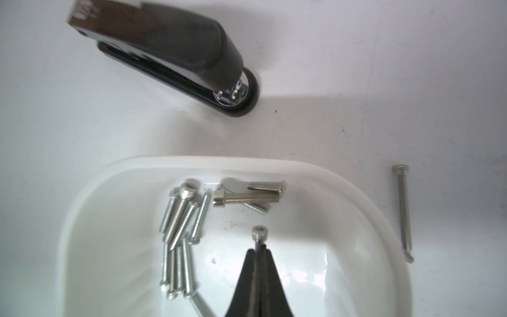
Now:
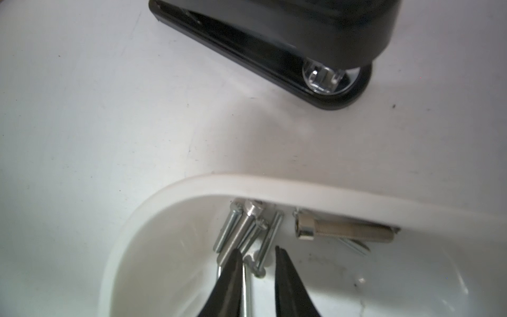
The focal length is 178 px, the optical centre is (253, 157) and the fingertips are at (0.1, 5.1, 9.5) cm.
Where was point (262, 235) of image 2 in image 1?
[195, 213]
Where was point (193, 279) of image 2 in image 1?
[143, 253]
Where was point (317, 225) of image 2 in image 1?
[226, 195]
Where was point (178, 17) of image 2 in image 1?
[121, 54]
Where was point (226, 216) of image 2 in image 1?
[167, 202]
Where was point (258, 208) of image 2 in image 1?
[190, 192]
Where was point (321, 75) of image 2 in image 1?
[225, 94]
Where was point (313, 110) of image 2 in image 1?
[226, 118]
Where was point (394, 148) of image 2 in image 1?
[278, 138]
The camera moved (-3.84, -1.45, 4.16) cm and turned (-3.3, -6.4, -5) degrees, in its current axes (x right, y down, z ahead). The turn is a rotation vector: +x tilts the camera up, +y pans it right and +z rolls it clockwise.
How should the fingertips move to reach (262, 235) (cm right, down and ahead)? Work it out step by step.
Same point in image 1: (195, 213)
Lens distortion: small
Without the rotation = (195, 213) rotated by (3.3, 6.4, 5) degrees = (213, 196)
Parallax in x = 213 - 262 = -49 px
Pixels from centre = 213 - 253 = -40 px
Depth = (focal length * move right - pixels from centre * move ahead) / parallax = (178 * (-3.84) - (-40) * 4.16) / (-49) = (-683.52 - (-166.4)) / (-49) = -517.12 / (-49) = 10.6 cm
Right of the camera ≈ 0.5 cm
Down from the camera ≈ 4.3 cm
From the fingertips = (right, down, depth) - fingertips = (0.5, 4.3, 10.6) - (0.1, 5.1, 9.5) = (0.4, -0.8, 1.1) cm
Between the fingers? maybe
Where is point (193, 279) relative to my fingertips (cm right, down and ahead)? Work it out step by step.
Same point in image 1: (143, 253)
Lens distortion: small
Without the rotation = (143, 253) rotated by (3.3, 6.4, 5) degrees = (165, 227)
Parallax in y = 227 - 279 = -52 px
Pixels from centre = 227 - 157 = 70 px
Depth = (focal length * move down - pixels from centre * move ahead) / parallax = (178 * (-1.45) - 70 * 4.16) / (-52) = (-258.1 - 291.2) / (-52) = -549.3 / (-52) = 10.6 cm
Right of the camera ≈ -3.6 cm
Down from the camera ≈ 6.7 cm
From the fingertips = (right, down, depth) - fingertips = (-3.6, 6.7, 10.6) - (0.1, 5.1, 9.5) = (-3.7, 1.6, 1.1) cm
Between the fingers? no
